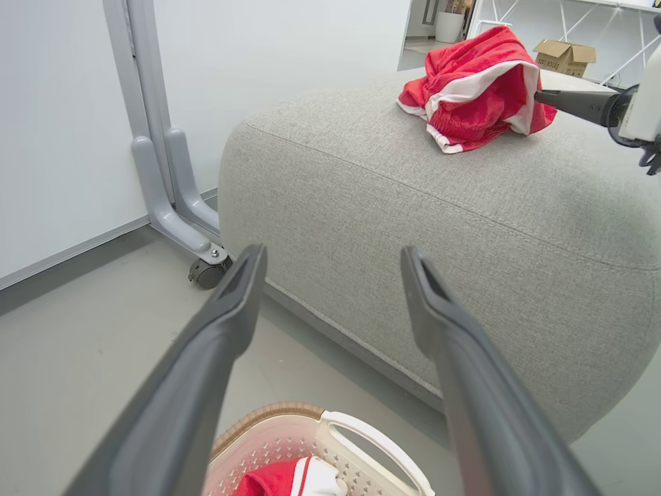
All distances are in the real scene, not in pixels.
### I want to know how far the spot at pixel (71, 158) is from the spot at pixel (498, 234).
around 0.624m

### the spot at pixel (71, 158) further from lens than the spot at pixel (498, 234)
yes

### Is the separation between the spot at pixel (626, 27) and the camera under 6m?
yes

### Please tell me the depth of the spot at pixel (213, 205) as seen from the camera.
around 0.782m

